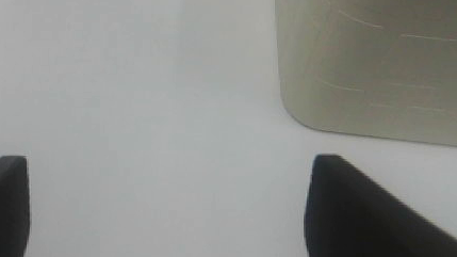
[INFO] the beige bin seen at column 381, row 53 left-right relation to gripper: right
[INFO] the beige bin seen at column 381, row 53 ahead of fingertips along the approach axis: 20 centimeters
